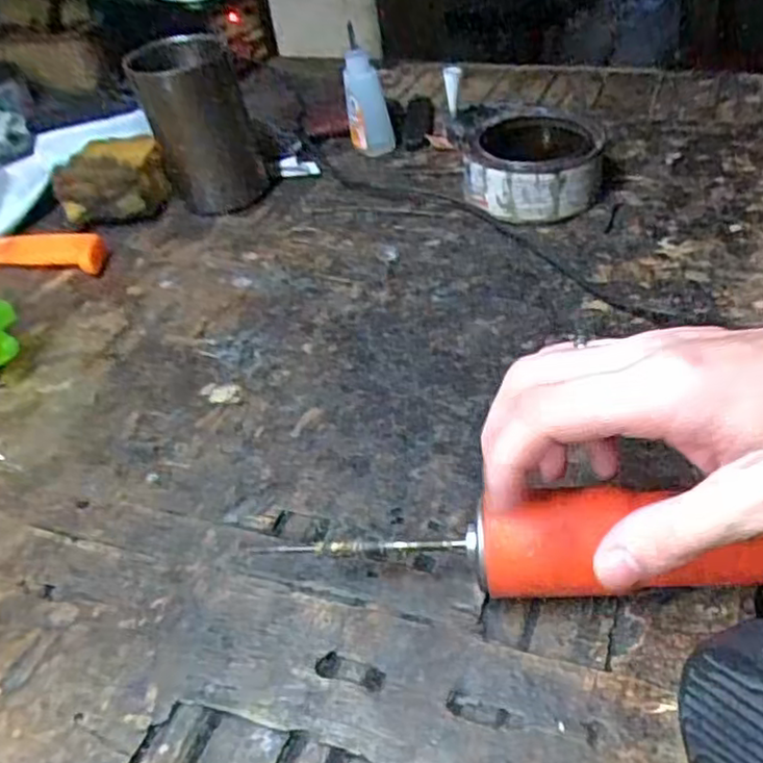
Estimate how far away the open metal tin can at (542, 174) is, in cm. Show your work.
Opposite edges: (463, 167), (603, 167)
Physical span ≈ 10.7 cm
Apparent span = 603 - 463 = 140 px
Focal length ≈ 710 px
Distance from the camera = focal length * physical span / apparent span = 710 * 10.7 / 140 = 54.3 cm
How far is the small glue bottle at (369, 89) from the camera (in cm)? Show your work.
Opposite edges: (348, 22), (381, 156)
Physical span ≈ 11.8 cm
Apparent span = sqrt((381 - 348)^2 + (156 - 22)^2) = 138 px
Distance from the camera = focal length * physical span / apparent span = 710 * 11.8 / 138 = 60.7 cm
